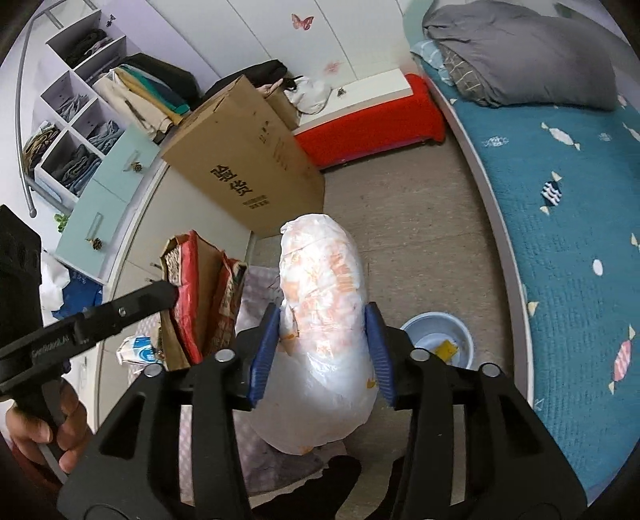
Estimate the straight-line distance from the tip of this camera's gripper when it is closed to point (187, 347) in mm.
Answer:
96

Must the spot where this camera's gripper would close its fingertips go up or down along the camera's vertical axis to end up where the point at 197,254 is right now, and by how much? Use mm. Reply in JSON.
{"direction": "up", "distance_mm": 31}

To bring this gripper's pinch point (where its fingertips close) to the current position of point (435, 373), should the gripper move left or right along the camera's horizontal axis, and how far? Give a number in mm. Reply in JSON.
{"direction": "right", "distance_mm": 35}

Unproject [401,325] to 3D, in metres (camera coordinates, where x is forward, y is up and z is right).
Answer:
(0.926, -0.319, 0.319)

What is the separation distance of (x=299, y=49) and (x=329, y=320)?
1.525 meters

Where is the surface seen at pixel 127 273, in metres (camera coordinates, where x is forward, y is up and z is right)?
(0.767, -0.111, -0.788)

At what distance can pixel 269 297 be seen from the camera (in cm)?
59.9

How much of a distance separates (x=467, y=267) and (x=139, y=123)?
166.5cm

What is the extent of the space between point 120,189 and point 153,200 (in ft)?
0.627

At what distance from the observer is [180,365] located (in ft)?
0.430

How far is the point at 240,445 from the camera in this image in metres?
0.271

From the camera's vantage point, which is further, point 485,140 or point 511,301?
point 485,140

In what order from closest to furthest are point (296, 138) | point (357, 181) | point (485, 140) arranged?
1. point (485, 140)
2. point (296, 138)
3. point (357, 181)

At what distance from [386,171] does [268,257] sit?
0.854 metres

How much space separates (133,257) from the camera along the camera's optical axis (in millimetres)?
802

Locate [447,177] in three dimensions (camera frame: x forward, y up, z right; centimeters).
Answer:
(112.2, 35.8, 64.7)

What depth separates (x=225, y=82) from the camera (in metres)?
1.123

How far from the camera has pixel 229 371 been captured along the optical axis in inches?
2.76

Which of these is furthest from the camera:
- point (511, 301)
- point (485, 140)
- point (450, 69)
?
point (450, 69)

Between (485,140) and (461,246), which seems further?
(461,246)

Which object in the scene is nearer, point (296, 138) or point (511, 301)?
point (511, 301)

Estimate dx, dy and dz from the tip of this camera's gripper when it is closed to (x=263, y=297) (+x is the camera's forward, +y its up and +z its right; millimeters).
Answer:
(445, -87, -141)

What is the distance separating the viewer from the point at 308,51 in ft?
3.600

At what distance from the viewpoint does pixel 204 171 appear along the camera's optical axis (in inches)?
40.59

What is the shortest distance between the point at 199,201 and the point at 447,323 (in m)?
1.245

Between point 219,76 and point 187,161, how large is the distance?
2.388 ft

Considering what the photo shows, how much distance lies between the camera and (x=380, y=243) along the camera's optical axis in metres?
1.150
